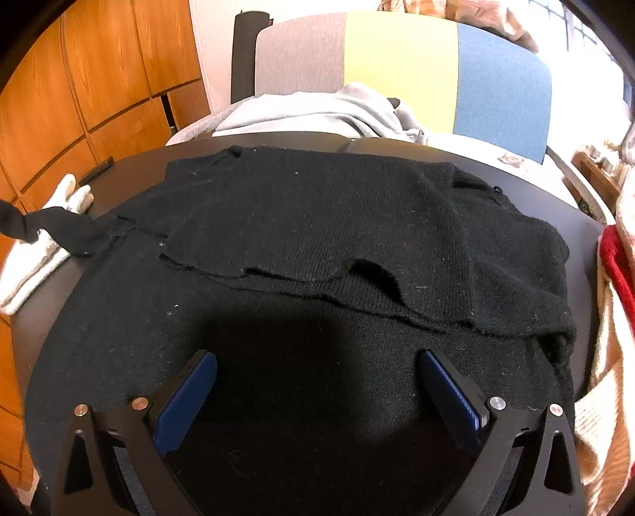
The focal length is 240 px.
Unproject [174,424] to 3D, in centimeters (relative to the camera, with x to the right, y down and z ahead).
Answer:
(-5.0, 5.4, 6.1)

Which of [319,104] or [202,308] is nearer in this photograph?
[202,308]

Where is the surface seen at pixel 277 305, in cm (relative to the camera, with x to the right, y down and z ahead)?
(-2.2, 1.8, 13.1)

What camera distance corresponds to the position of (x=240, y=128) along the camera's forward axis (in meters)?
0.60

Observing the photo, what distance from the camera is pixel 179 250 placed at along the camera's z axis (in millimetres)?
151

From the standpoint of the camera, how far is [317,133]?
1.175 ft

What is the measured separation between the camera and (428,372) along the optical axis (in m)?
0.10

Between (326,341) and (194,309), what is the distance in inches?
3.16

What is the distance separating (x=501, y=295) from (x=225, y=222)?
18.4 centimetres

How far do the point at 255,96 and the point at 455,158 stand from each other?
0.89 meters

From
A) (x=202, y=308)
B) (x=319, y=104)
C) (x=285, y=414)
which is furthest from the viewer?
(x=319, y=104)

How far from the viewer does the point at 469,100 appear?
54.8 cm

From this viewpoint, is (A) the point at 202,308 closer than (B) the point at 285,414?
No

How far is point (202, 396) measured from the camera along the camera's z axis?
8.8 centimetres

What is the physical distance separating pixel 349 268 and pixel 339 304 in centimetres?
2.0

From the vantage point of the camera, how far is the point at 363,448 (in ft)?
0.27

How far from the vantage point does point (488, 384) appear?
0.09 meters
